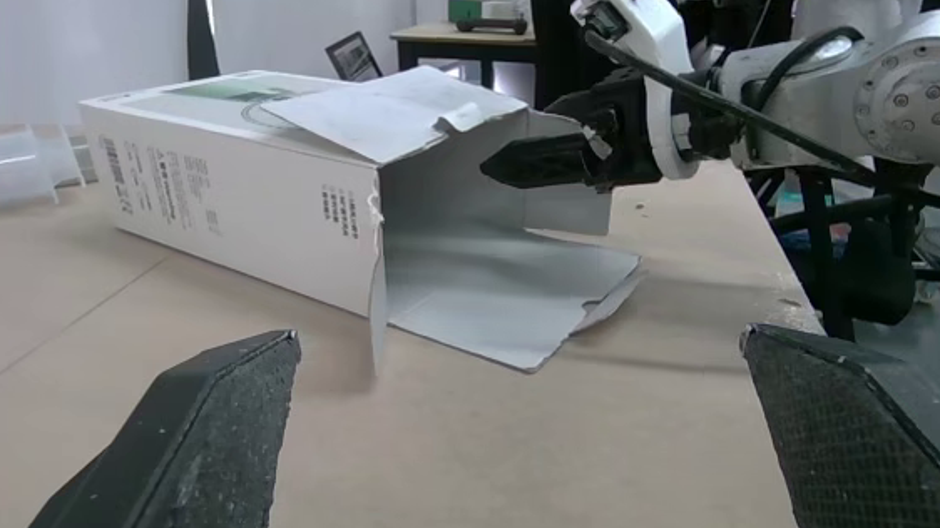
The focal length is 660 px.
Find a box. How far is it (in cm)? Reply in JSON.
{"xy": [343, 192], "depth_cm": 32.1}
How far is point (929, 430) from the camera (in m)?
0.064
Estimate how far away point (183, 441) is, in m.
0.064
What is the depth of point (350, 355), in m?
0.319
